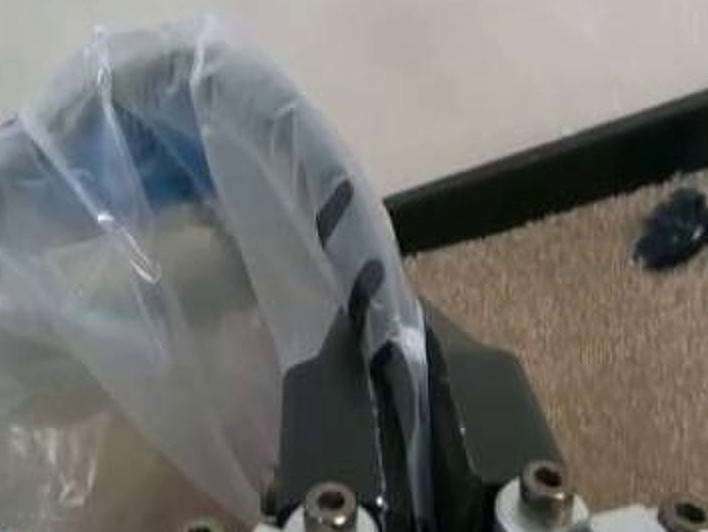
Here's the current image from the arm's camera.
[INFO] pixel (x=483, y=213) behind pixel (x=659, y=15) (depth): 9.2 centimeters.
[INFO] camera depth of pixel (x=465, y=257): 53.8 centimeters.
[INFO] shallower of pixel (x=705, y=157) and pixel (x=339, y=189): Pixel (x=339, y=189).
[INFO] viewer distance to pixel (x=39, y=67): 51.5 centimeters.
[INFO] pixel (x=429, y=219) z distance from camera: 54.0 centimeters.
